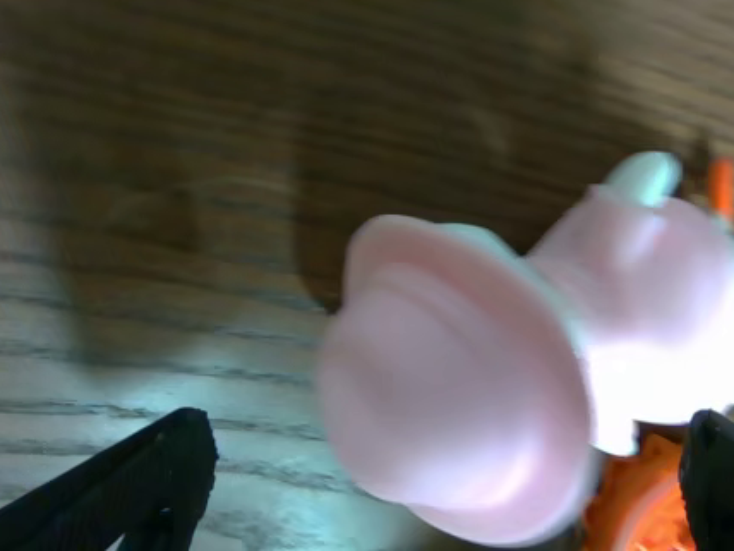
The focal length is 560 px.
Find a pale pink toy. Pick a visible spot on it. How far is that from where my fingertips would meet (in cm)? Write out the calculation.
Where the fingertips would meet: at (431, 440), depth ~ 9.5 cm
Pale pink toy: at (505, 356), depth ~ 9.3 cm
Forward = object depth - fingertip depth = 9.3 - 9.5 = -0.2 cm
Right of the fingertips ~ 1.2 cm
Down from the fingertips ~ -1.5 cm
Straight-line distance = sqrt(forward**2 + right**2 + down**2) = sqrt((-0.2)**2 + 1.2**2 + (-1.5)**2) = 1.9 cm
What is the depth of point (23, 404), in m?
0.12
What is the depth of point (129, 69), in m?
0.11
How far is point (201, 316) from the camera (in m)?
0.13
